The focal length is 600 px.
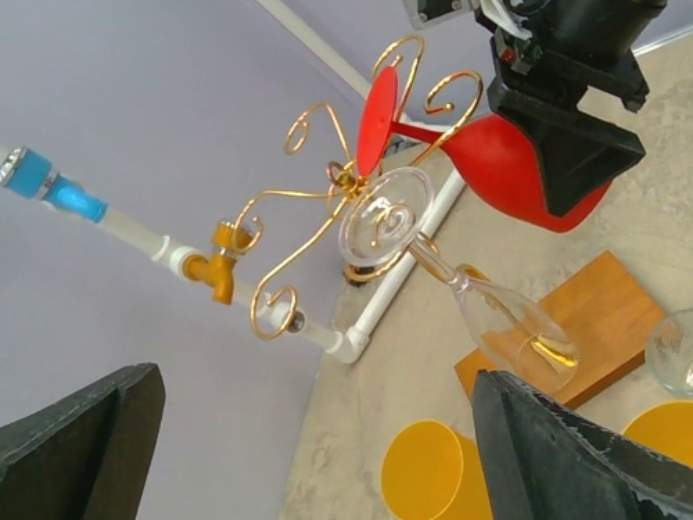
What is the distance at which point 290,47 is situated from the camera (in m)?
0.960

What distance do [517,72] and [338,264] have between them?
0.649 m

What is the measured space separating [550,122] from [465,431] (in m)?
0.414

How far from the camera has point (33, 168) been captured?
1.600ft

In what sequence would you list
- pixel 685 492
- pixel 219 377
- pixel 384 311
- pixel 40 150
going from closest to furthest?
1. pixel 685 492
2. pixel 40 150
3. pixel 219 377
4. pixel 384 311

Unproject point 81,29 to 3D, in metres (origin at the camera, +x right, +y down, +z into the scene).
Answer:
(-0.323, -0.280, 0.732)

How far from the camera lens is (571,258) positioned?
2.206 ft

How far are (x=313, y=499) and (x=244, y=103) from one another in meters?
0.568

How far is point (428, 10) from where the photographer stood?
339 mm

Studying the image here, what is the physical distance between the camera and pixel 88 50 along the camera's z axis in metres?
0.734

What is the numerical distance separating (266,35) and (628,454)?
944mm

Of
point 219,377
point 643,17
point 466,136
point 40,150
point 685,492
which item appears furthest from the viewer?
point 219,377

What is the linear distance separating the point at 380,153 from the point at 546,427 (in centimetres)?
31.4

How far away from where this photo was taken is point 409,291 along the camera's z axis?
837mm

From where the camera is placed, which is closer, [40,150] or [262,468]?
[40,150]

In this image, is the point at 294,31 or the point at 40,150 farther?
the point at 294,31

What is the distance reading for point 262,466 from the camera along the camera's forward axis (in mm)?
797

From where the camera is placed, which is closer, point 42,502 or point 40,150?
point 42,502

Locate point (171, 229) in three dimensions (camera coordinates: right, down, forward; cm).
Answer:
(-22.7, -3.9, 77.4)

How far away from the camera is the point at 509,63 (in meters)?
0.341

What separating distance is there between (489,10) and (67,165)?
1.771 feet

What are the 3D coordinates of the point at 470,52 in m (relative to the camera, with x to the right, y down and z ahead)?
(0.185, -0.309, 0.897)

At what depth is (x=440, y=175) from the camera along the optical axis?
91.9 cm
